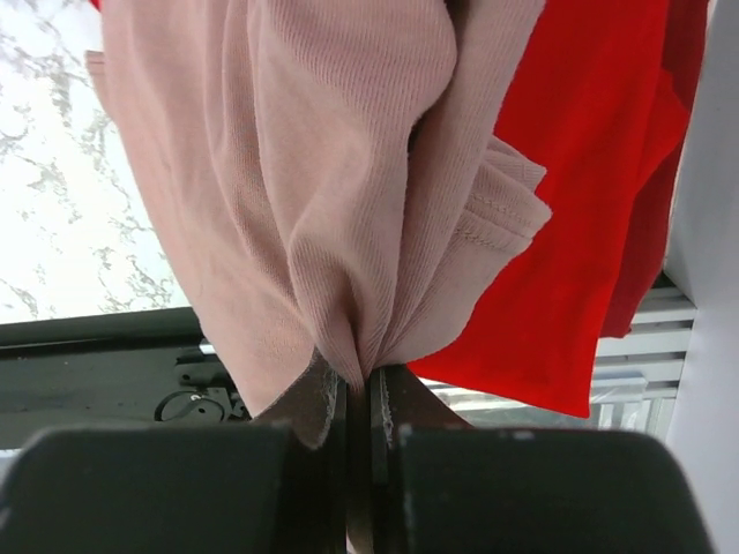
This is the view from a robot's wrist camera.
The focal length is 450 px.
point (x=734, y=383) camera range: 28.8 cm
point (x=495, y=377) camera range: 22.9 cm
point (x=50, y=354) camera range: 39.9 cm
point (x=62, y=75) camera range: 27.7 cm
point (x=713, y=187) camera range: 28.0 cm
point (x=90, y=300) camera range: 36.5 cm
